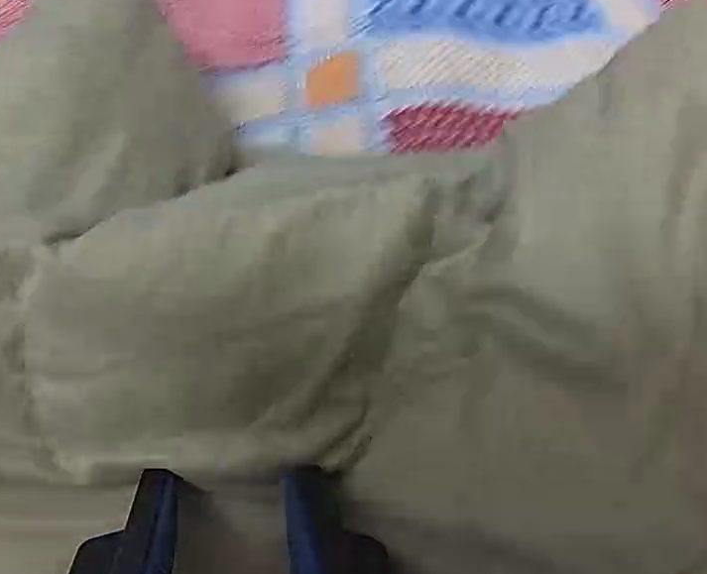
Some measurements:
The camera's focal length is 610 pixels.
Question: Report the depth value at point (485, 92).
Answer: It's 18.8 cm away.

Question: Report the depth value at point (226, 65).
Answer: It's 20.3 cm away.

Question: Report the depth value at point (13, 422).
Answer: It's 11.0 cm away.

